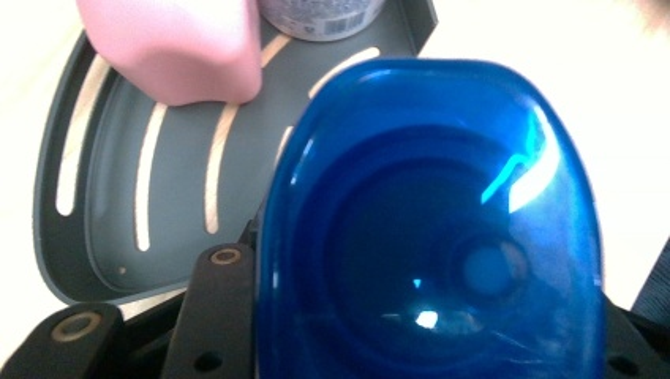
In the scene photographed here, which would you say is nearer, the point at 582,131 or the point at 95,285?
the point at 95,285

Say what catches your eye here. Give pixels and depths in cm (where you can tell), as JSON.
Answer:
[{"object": "blue-capped bottle", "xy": [430, 229]}, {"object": "grey slotted tray", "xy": [101, 261], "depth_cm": 19.6}]

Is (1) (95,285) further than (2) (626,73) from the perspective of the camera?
No

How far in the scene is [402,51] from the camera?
224 mm

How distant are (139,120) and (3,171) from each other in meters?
0.080

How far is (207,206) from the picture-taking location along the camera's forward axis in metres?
0.205

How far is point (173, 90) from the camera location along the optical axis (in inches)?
7.03

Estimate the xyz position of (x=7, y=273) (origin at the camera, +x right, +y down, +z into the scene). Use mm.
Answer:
(-184, 47, 191)

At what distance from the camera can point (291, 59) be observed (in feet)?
0.718

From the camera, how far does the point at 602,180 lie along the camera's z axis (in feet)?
0.749

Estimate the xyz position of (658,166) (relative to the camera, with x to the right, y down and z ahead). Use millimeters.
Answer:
(221, -16, 233)

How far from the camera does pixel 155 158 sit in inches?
8.10

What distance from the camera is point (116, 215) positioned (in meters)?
0.201

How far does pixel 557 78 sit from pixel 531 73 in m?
0.018

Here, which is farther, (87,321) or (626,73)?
(626,73)

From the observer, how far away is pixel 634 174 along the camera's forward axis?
9.10 inches

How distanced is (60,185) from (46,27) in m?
0.101

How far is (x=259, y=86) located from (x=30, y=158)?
0.464ft
